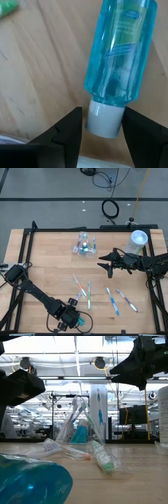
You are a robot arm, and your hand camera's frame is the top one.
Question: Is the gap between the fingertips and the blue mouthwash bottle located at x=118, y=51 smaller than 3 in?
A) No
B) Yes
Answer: B) Yes

